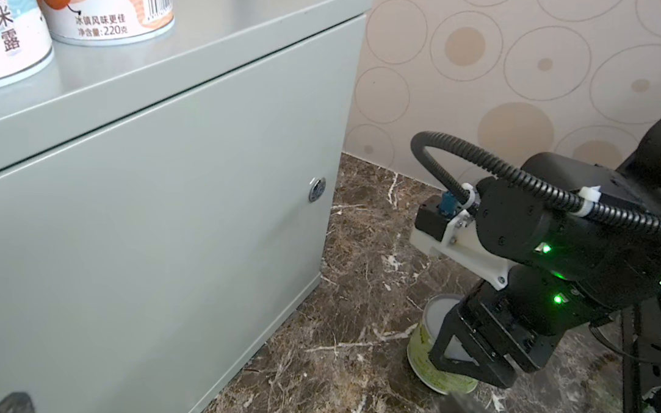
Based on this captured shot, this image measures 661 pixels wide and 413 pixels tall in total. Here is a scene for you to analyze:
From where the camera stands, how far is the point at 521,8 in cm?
65.9

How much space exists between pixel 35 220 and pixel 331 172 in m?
0.31

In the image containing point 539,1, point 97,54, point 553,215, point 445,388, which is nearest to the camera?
point 97,54

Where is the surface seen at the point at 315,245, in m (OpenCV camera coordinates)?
(-0.023, 0.042, 0.493)

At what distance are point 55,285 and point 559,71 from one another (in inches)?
28.28

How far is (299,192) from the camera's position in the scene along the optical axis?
1.292ft

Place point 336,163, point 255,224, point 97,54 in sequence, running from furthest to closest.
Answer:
point 336,163 > point 255,224 > point 97,54

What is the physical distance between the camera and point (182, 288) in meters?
0.29

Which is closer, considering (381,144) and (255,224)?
(255,224)

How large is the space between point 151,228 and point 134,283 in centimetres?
3.7

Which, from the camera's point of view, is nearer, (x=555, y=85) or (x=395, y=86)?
(x=555, y=85)

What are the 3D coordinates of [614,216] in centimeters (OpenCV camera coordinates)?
(15.5, 0.4, 27.4)

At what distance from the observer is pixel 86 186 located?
0.18 meters

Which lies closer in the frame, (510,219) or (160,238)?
(160,238)

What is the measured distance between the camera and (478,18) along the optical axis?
2.252 feet

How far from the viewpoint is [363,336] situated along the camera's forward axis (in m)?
0.52

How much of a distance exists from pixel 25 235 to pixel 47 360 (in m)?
0.08

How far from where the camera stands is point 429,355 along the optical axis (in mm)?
442

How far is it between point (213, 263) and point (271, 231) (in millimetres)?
79

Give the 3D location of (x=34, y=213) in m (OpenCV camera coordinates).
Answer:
(-0.133, 0.004, 0.160)

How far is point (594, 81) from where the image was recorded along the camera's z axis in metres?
0.67

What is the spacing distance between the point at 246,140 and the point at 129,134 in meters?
0.10

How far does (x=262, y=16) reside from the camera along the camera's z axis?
10.02 inches
